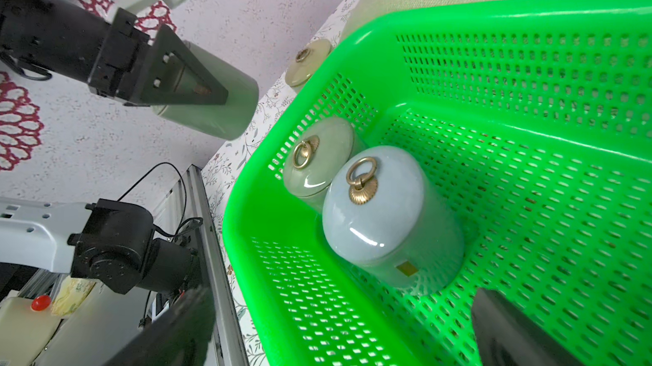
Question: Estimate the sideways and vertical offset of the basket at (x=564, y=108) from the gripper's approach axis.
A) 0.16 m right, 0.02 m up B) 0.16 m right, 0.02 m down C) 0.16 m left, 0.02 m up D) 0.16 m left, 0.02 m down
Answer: A

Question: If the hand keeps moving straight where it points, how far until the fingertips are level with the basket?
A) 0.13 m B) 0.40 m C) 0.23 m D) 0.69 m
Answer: A

